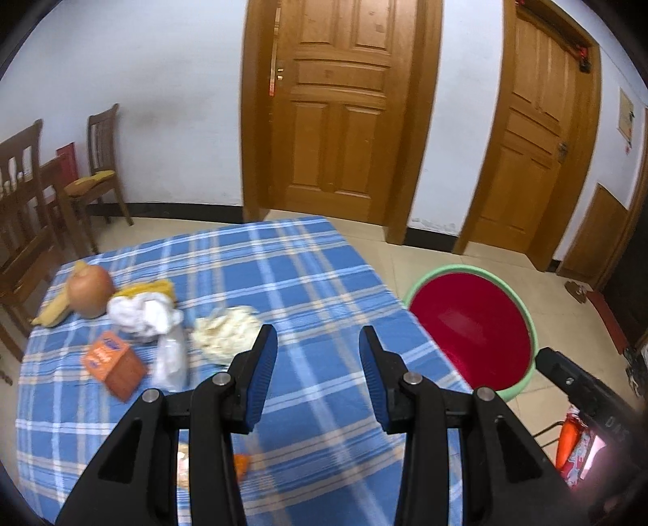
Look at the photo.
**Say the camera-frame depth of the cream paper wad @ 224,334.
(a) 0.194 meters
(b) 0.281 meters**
a

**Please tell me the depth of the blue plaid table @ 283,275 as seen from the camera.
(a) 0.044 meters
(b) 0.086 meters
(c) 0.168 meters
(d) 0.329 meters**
d

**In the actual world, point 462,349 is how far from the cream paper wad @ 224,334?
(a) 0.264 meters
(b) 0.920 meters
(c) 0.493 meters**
c

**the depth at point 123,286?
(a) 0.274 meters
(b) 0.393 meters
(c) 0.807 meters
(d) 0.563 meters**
a

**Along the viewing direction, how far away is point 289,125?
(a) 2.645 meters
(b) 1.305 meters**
b

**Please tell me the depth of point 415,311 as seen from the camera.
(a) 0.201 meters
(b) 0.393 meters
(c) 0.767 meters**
b

